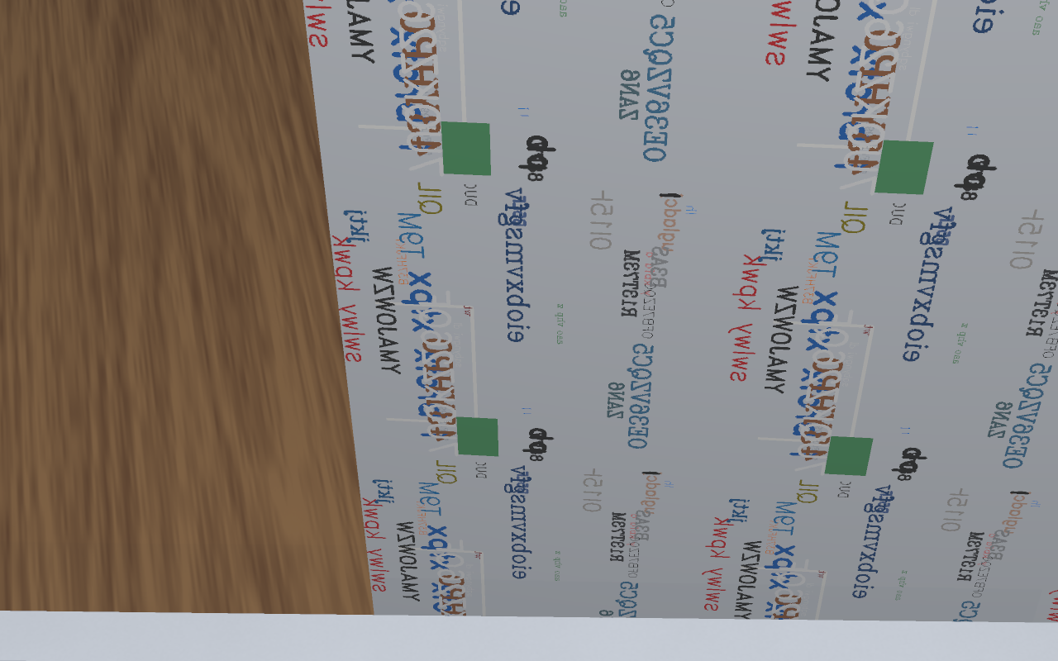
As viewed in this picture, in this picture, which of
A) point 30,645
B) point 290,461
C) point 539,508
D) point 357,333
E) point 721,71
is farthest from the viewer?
point 290,461

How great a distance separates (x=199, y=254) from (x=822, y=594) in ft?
1.102

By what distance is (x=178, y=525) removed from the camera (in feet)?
1.935

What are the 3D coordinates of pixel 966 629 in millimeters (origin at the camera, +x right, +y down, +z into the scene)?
(90, 61, 353)

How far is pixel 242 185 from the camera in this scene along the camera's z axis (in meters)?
0.718

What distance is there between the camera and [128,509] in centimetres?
59.5

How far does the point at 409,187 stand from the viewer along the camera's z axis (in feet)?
1.167

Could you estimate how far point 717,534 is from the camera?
428mm

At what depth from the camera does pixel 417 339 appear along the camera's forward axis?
387 mm

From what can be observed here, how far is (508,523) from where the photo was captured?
0.431 meters

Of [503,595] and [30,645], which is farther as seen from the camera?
[503,595]

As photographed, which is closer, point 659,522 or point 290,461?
point 659,522

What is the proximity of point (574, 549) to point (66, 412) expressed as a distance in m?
0.264

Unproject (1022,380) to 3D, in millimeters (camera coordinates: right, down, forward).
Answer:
(109, 11, 382)

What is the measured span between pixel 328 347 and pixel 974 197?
34.8 cm

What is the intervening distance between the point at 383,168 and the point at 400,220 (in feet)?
0.047

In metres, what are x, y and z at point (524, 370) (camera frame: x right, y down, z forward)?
(-0.001, 0.009, 0.392)

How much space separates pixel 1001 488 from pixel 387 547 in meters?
0.153

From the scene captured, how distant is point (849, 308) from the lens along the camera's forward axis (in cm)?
37.0

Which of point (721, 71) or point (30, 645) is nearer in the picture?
point (721, 71)

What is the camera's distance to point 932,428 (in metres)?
0.395

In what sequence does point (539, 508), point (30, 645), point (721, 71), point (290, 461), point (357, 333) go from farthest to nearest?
point (290, 461)
point (539, 508)
point (357, 333)
point (30, 645)
point (721, 71)

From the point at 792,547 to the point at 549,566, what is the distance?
0.204ft
